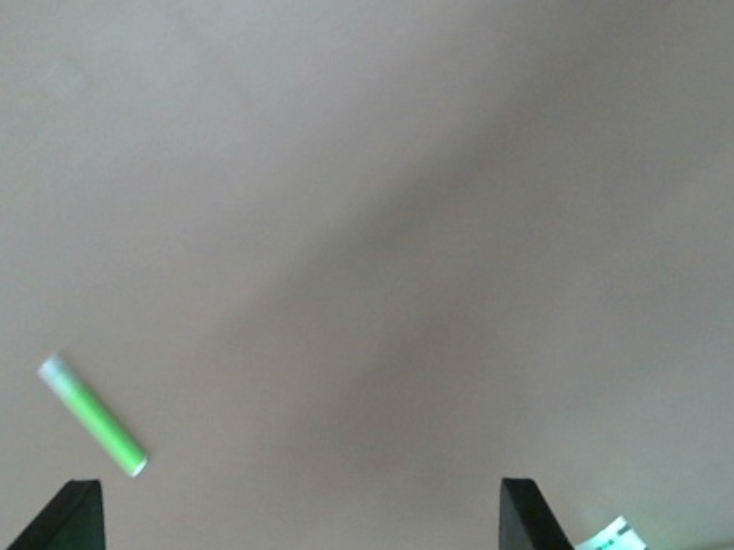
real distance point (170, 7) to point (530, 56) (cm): 27
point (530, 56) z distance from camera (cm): 50
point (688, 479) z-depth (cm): 62
